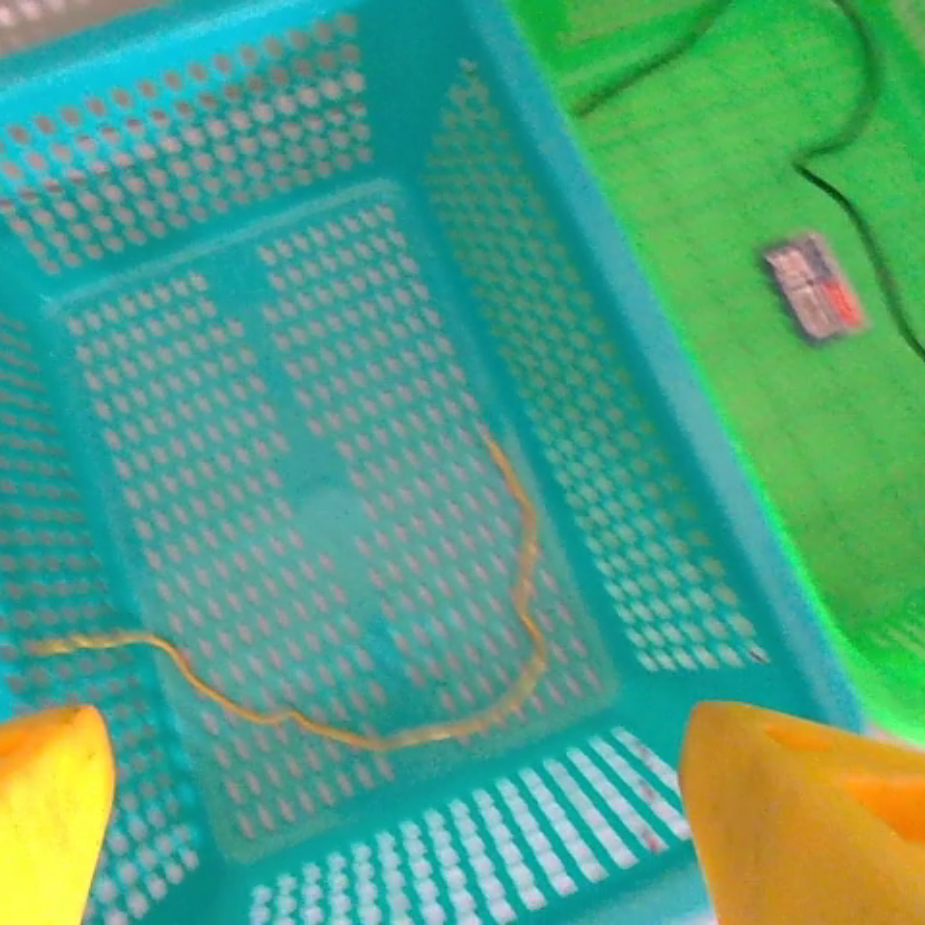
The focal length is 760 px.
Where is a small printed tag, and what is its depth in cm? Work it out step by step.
Position in the image: (825, 303)
Opposite edges: (789, 240), (840, 335)
Size in the image = sqrt((840 - 789)^2 + (335 - 240)^2) = 108 px
Physical size ≈ 5.3 cm
Depth = focal length * physical size / size in the image = 760 * 5.3 / 108 = 37.3 cm
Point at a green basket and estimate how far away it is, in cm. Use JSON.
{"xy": [875, 467], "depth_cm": 35.2}
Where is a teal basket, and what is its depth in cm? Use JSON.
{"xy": [195, 284], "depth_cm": 36.7}
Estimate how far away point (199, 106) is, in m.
0.31
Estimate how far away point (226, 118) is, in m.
0.32
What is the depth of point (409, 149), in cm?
35.2
